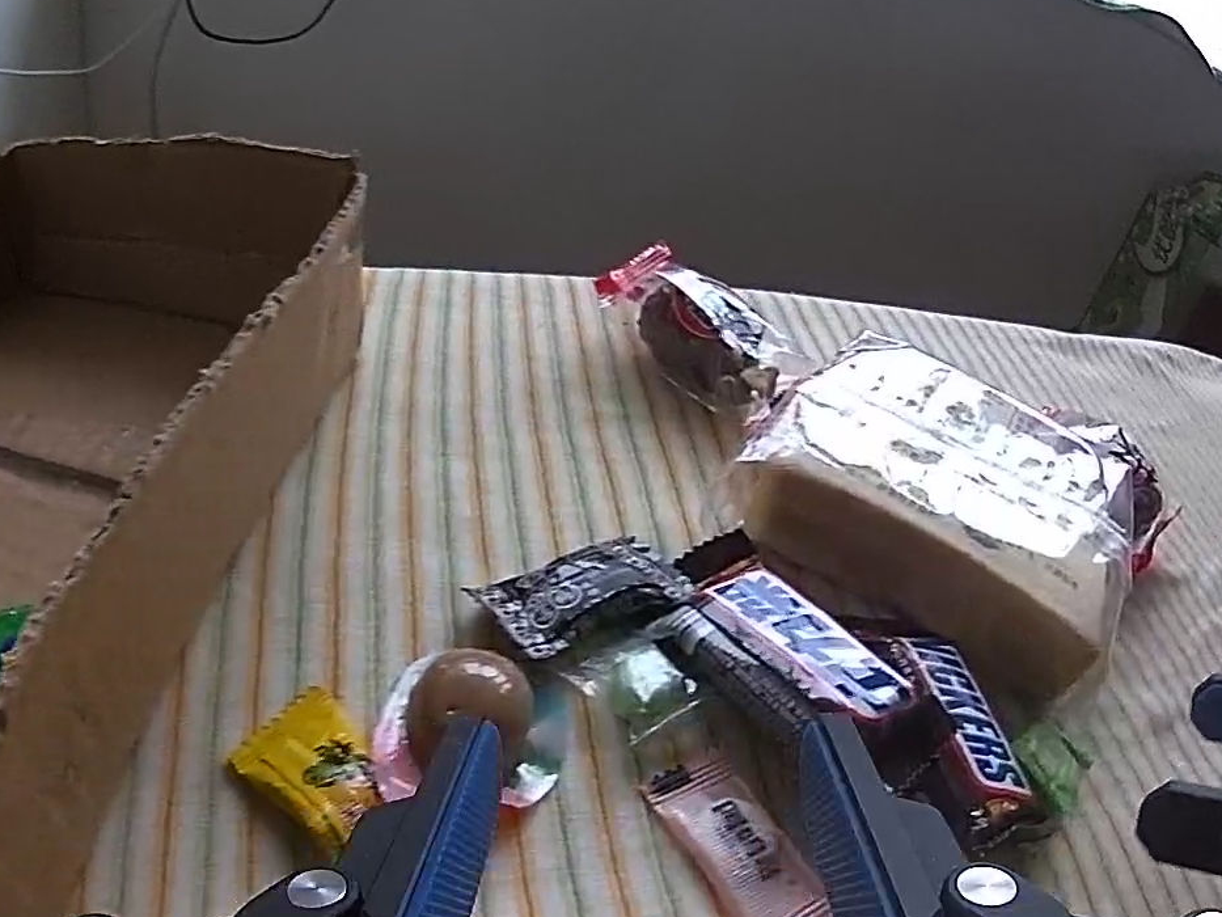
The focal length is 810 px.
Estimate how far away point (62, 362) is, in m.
0.21
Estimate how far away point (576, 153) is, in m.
0.64
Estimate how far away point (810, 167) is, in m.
0.69
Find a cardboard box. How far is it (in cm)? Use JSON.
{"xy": [51, 391], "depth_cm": 20.0}
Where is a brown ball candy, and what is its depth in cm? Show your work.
Location: (466, 681)
Endpoints: (406, 708), (533, 708)
Apparent span = 533 − 406 = 127 px
Physical span ≈ 2.6 cm
Depth = focal length × physical span ÷ apparent span = 810 × 2.6 ÷ 127 = 16.6 cm
